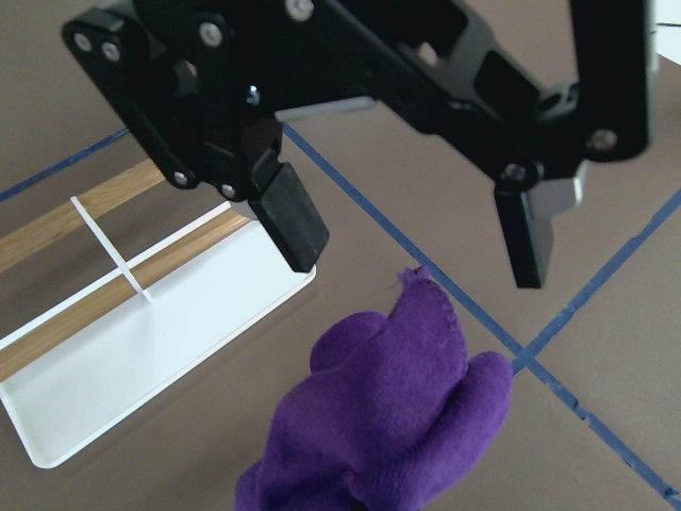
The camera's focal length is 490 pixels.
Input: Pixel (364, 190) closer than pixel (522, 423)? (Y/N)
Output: N.
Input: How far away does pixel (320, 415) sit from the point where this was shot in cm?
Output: 15.1 centimeters.
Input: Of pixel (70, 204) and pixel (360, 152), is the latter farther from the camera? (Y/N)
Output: Y.
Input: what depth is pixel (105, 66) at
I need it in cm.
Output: 12.7 centimeters.
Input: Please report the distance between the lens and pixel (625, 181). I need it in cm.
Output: 47.3 centimeters.
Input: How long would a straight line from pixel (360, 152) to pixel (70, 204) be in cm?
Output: 26.8 centimeters.
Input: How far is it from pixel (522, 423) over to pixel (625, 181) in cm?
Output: 26.4 centimeters.
